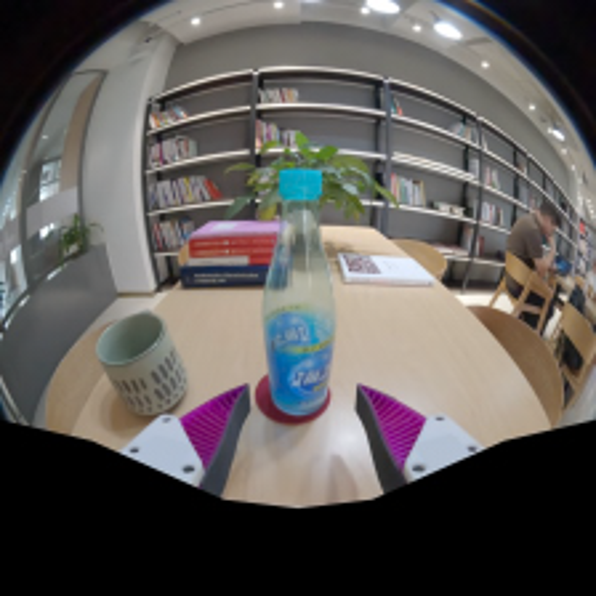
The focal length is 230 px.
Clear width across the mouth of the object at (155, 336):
9cm
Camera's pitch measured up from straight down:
61 degrees
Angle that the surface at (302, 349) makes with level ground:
87 degrees
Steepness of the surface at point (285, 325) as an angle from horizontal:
84 degrees
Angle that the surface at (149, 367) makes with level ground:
88 degrees
